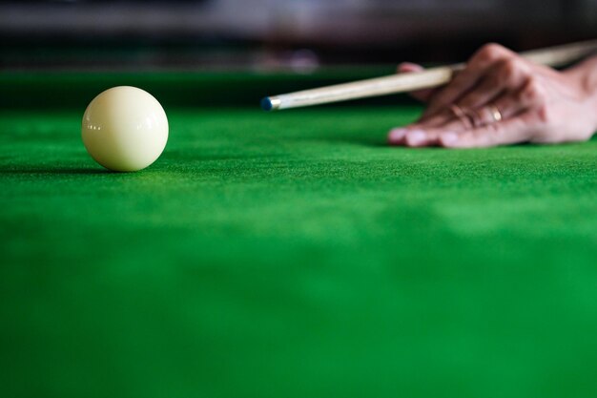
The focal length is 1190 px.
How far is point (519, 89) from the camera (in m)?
0.904
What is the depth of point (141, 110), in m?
0.725
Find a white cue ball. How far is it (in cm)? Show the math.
Pixel: (125, 129)
Edge pixels: (83, 117), (167, 140)
Span in the image = √((167 - 83)² + (140 - 117)²) = 87 px
Real span ≈ 5.3 cm
Distance = focal length × real span / span in the image = 1190 × 5.3 / 87 = 72.5 cm
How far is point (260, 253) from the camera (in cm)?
53.1
